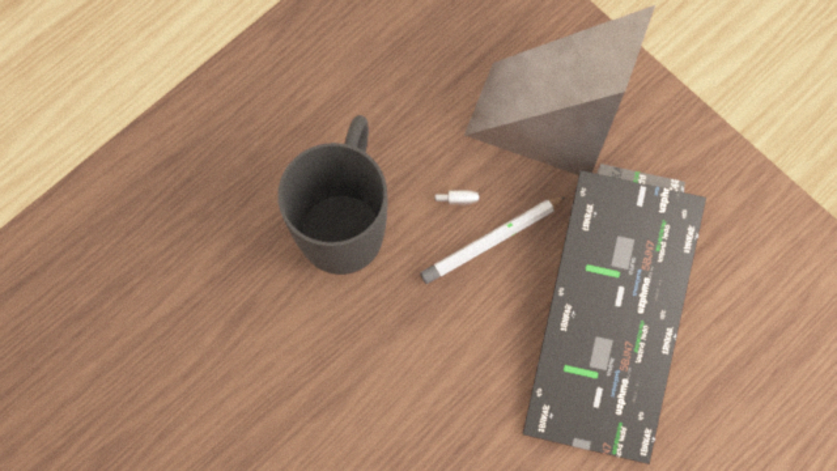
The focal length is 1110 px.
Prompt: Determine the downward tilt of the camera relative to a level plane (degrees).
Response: 72

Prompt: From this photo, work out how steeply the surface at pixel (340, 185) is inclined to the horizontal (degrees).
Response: 85

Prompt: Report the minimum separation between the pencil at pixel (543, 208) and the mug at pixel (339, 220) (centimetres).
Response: 3.6

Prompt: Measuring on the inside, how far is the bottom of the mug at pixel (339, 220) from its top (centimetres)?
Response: 9.0

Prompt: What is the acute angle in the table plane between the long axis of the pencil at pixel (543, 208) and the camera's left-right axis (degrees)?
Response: 31

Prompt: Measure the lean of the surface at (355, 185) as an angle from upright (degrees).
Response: 5

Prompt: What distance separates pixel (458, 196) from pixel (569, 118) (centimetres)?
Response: 11.8

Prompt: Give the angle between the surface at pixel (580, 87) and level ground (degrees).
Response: 57

